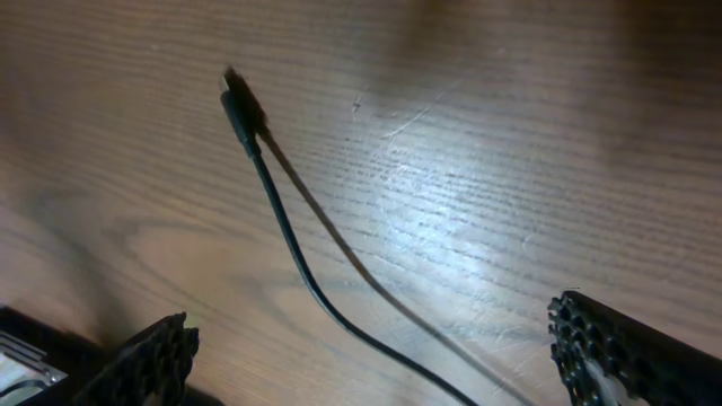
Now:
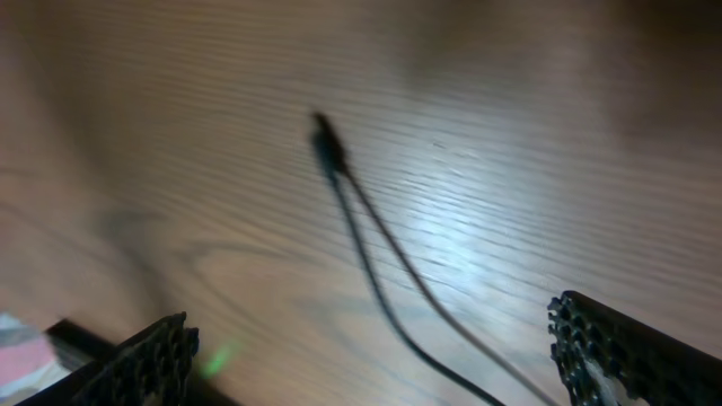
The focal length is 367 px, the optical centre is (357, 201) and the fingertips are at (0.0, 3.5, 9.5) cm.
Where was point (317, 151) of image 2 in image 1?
[230, 114]
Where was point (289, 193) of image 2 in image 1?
[213, 163]
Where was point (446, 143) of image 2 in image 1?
[366, 103]
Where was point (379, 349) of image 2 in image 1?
[316, 324]
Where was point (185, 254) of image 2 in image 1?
[116, 232]
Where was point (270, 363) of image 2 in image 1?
[213, 342]
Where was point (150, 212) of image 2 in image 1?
[74, 189]
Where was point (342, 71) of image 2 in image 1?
[251, 23]
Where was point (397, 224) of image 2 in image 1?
[323, 193]
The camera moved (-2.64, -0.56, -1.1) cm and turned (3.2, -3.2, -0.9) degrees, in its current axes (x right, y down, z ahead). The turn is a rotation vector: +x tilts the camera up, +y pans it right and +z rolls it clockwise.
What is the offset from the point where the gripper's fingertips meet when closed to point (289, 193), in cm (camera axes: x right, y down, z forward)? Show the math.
In image 1: (213, 163)
Lens distortion: small
Without the rotation = (213, 163) rotated by (-3.2, 3.2, 0.9) degrees = (237, 182)
Parallax in x = 237 − 289 = -52 px
Pixels from centre = 237 − 357 = -120 px
Depth = (focal length × move right − pixels from centre × move ahead) ÷ parallax = (367 × (-2.64) − (-120) × (-1.1)) ÷ (-52) = (-968.88 − 132) ÷ (-52) = -1100.88 ÷ (-52) = 21.2 cm
Right of the camera = (x − centre x) × depth ÷ focal length = (289 − 357) × 21.2 ÷ 367 = -3.9 cm
Down from the camera = (y − centre y) × depth ÷ focal length = (193 − 201) × 21.2 ÷ 367 = -0.5 cm
From the fingertips = (right, down, depth) − fingertips = (-3.9, -0.5, 21.2) − (0.0, 3.5, 9.5) = (-3.9, -4.0, 11.7) cm
Between the fingers? no
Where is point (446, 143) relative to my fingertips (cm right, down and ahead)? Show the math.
In image 1: (366, 103)
Lens distortion: small
Without the rotation = (366, 103) rotated by (-3.2, 3.2, 0.9) degrees = (388, 125)
Parallax in x = 388 − 446 = -58 px
Pixels from centre = 388 − 357 = 31 px
Depth = (focal length × move right − pixels from centre × move ahead) ÷ parallax = (367 × (-2.64) − 31 × (-1.1)) ÷ (-58) = (-968.88 − (-34.1)) ÷ (-58) = -934.78 ÷ (-58) = 16.1 cm
Right of the camera = (x − centre x) × depth ÷ focal length = (446 − 357) × 16.1 ÷ 367 = 3.9 cm
Down from the camera = (y − centre y) × depth ÷ focal length = (143 − 201) × 16.1 ÷ 367 = -2.5 cm
From the fingertips = (right, down, depth) − fingertips = (3.9, -2.5, 16.1) − (0.0, 3.5, 9.5) = (3.9, -6.0, 6.6) cm
Between the fingers? no
